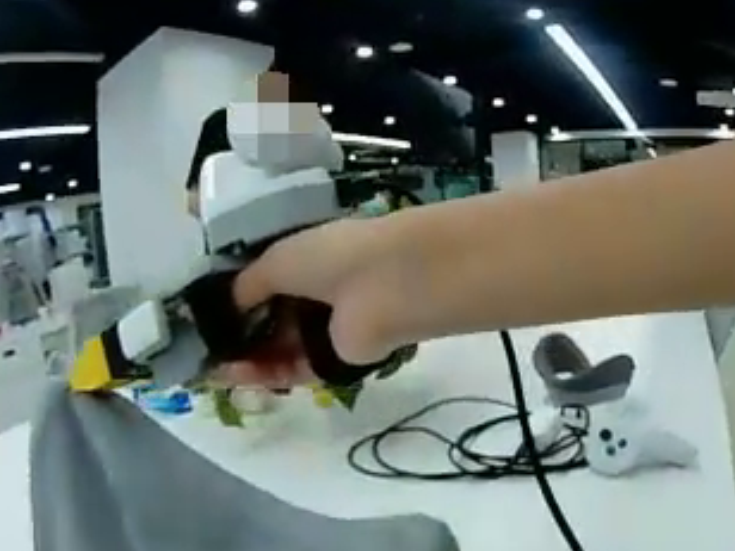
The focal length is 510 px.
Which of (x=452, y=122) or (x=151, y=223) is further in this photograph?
(x=151, y=223)

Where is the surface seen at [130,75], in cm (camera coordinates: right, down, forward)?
(-186.3, -159.1, 340.4)

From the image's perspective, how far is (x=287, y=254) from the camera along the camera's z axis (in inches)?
8.68

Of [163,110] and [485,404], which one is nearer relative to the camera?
[485,404]

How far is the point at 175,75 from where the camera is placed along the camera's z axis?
3170 mm

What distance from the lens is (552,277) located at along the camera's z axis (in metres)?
0.174

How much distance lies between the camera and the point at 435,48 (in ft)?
14.650

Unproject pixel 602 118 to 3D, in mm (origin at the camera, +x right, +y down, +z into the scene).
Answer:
(2749, -2023, 5509)

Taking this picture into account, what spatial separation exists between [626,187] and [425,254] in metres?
0.079

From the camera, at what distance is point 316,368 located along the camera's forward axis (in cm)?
24.1

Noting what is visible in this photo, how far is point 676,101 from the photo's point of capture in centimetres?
525.3

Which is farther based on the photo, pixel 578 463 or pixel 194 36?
pixel 194 36

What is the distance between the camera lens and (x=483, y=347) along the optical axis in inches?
42.46

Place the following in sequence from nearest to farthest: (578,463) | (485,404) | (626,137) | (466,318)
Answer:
(466,318) → (578,463) → (485,404) → (626,137)

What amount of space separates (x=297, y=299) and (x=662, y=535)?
39.3cm

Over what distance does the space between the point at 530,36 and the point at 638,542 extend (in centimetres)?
478.2

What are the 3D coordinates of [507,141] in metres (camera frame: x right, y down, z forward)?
(1.657, -1.690, 5.963)

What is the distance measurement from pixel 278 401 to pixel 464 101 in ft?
5.233

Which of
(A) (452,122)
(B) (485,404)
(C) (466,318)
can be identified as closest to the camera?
(C) (466,318)

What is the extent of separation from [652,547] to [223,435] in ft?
2.013

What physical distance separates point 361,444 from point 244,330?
463mm

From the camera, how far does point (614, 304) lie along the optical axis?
17.2cm

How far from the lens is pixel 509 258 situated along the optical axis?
0.586 feet
